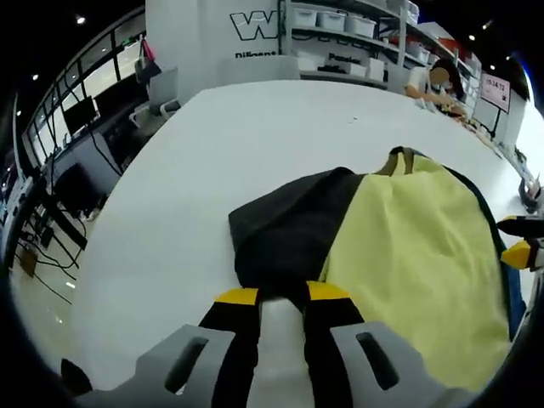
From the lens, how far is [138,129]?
4.399 feet

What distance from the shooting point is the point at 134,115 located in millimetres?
1281

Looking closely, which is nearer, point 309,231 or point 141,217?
point 309,231

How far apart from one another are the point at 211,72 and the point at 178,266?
249.9 centimetres

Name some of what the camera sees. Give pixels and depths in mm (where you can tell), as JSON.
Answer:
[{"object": "dark sleeve", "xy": [285, 234], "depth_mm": 129}, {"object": "seated person", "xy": [433, 85]}, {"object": "garment stand shelves", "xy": [340, 34]}]

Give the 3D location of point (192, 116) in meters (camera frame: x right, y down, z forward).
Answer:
(-0.227, -0.237, 0.413)

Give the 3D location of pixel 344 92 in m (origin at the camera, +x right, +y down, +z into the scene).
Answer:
(0.271, -0.442, 0.577)

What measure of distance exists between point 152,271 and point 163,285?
0.02m

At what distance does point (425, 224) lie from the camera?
0.465 ft

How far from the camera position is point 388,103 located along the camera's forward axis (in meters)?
0.53

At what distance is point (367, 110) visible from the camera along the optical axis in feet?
1.35

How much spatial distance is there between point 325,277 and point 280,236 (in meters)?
0.04

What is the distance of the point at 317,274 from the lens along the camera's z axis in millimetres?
115

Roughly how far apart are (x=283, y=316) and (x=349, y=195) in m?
0.12

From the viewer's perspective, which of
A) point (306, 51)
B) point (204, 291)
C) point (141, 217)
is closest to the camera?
point (204, 291)

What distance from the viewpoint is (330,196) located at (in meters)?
0.16

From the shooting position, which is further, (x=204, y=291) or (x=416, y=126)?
(x=416, y=126)

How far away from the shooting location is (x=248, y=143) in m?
0.27
